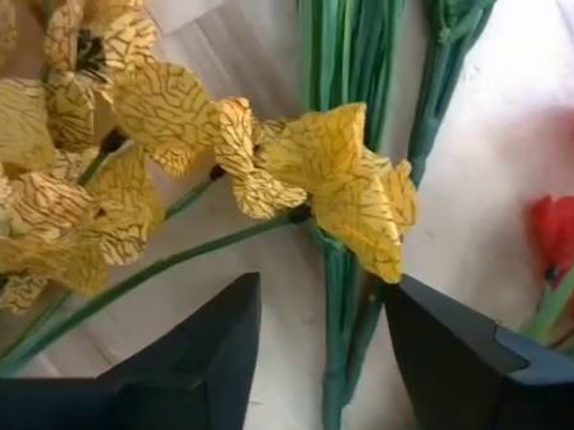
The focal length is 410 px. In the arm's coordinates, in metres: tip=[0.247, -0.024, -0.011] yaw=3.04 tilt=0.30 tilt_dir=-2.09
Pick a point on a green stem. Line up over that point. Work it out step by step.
Green stem: pixel (553, 307)
Where the gripper would land: (332, 292)
Error right in the image ≈ 0.055 m
Error up in the image ≈ -0.002 m
Image right, in the arm's axes = (cos(yaw), sin(yaw)) = (cos(3.04), sin(3.04)) = (-0.995, 0.101)
Image up, in the arm's axes = (-sin(yaw), cos(yaw)) = (-0.101, -0.995)
Move = error right × image right + error up × image up = 0.055 × (-0.995, 0.101) + (-0.002) × (-0.101, -0.995) = (-0.055, 0.008) m
Target = tip + move = (0.247, -0.024) + (-0.055, 0.008) = (0.192, -0.016) m
Distance to move = √((-0.055)² + 0.008²) = 0.056 m
Lined up to begin with (within 0.02 m)? 0.056 ≥ 0.02, so no
